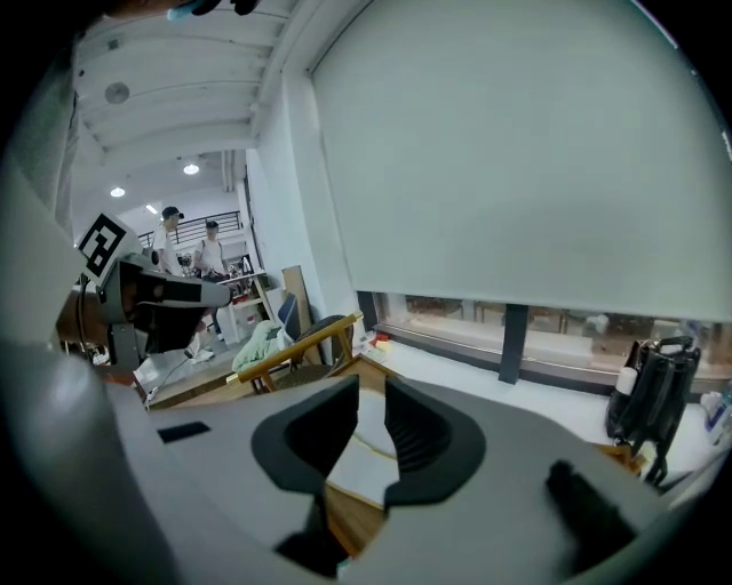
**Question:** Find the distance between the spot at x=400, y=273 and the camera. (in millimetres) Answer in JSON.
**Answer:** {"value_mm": 793}

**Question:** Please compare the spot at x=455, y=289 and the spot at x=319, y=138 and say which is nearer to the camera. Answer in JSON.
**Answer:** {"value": "spot at x=455, y=289"}

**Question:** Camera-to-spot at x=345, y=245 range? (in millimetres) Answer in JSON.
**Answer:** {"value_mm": 1068}

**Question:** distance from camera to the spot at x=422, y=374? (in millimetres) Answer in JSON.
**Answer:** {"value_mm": 779}

